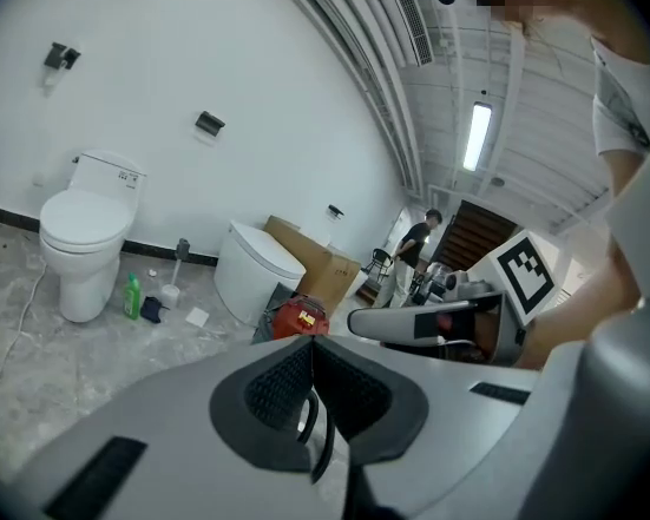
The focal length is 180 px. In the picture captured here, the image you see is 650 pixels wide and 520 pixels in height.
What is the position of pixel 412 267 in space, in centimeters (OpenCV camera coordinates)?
(120.8, 10.6, 237.1)

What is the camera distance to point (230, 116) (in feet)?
3.07

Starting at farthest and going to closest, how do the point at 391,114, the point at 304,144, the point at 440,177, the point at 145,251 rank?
the point at 440,177, the point at 391,114, the point at 304,144, the point at 145,251

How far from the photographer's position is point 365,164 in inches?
92.88

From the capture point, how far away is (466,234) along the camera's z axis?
347.7cm

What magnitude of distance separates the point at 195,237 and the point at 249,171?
696mm

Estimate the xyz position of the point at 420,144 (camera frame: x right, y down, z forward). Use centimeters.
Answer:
(157.4, -182.8, 239.3)

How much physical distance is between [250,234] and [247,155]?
64.9 cm

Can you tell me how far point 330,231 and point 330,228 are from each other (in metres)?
0.06

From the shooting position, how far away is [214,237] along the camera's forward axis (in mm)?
1330

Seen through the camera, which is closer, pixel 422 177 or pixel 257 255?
pixel 257 255

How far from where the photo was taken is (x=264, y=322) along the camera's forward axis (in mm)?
648

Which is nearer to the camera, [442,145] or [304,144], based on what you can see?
[304,144]

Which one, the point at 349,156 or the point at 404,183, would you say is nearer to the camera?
the point at 349,156

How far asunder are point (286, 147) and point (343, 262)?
1124mm

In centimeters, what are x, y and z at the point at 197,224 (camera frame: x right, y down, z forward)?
(-98.5, -26.8, 117.3)

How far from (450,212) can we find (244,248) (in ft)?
15.22

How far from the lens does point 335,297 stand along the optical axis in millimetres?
1513

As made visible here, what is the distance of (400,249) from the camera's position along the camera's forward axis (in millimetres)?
2458

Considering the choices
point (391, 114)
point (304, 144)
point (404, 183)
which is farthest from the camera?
point (404, 183)

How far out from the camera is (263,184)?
4.682 feet

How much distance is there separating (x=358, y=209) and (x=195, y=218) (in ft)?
7.52

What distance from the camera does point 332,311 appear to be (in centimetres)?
162.5
